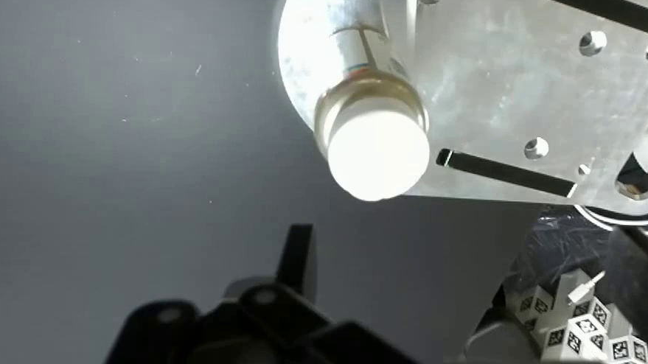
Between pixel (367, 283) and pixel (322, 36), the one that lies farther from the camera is pixel (367, 283).
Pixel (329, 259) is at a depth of 394 millimetres.
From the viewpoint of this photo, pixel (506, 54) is 297 millimetres away.
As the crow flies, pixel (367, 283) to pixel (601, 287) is 380 millimetres.
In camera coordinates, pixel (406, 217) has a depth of 376 millimetres.
